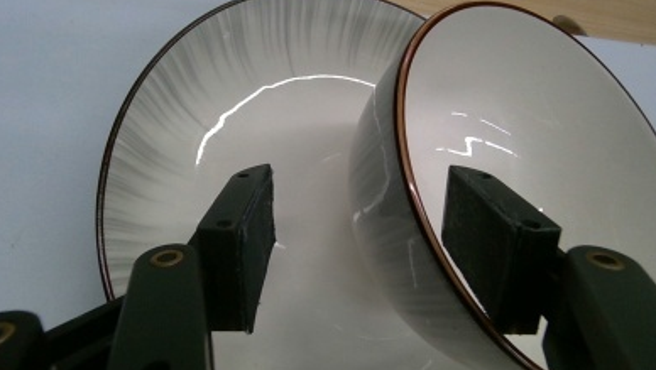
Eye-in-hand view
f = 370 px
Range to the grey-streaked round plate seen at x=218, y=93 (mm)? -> The grey-streaked round plate seen at x=218, y=93 sits about 135 millimeters away.
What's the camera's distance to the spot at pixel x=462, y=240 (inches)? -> I'd say 3.6 inches.
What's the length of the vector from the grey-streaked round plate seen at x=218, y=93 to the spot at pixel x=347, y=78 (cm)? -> Around 6.0 centimeters.
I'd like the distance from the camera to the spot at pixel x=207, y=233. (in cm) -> About 6.9 centimeters.
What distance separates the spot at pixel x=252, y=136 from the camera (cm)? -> It's roughly 14.2 centimeters from the lens.
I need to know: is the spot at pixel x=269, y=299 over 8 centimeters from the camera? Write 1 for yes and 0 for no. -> 1
